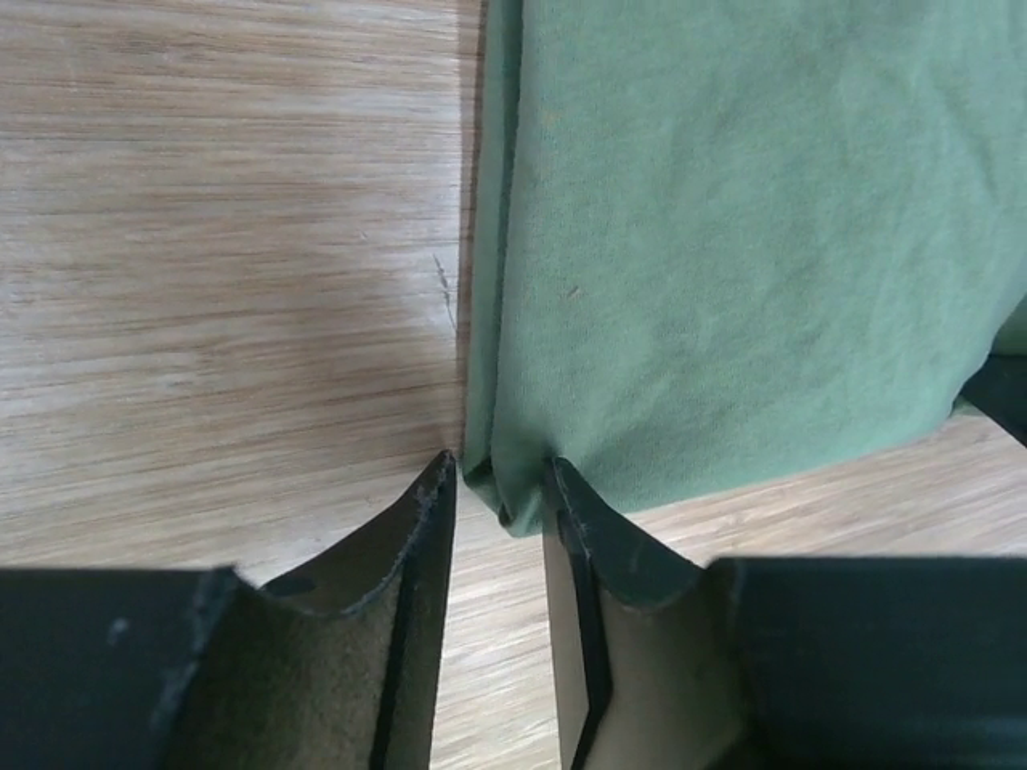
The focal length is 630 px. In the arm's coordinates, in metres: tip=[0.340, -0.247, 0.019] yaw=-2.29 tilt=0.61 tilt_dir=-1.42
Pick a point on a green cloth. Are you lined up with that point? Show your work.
Green cloth: at (750, 228)
Where the gripper would land if lowered vertically: (497, 462)
Gap right in the image: about 0.069 m
Gap up in the image: about 0.050 m
Image right, in the arm's axes = (cos(yaw), sin(yaw)) = (cos(-2.29), sin(-2.29)) = (-0.659, -0.752)
Image up, in the arm's axes = (-sin(yaw), cos(yaw)) = (0.752, -0.659)
Move = gap right * image right + gap up * image up = 0.069 * (-0.659, -0.752) + 0.050 * (0.752, -0.659) = (-0.008, -0.085) m
Goal = tip + move = (0.340, -0.247) + (-0.008, -0.085) = (0.332, -0.332) m
Length of the move = sqrt((-0.008)^2 + (-0.085)^2) = 0.085 m
Lined up (within 0.02 m)? 0.085 >= 0.02, so no
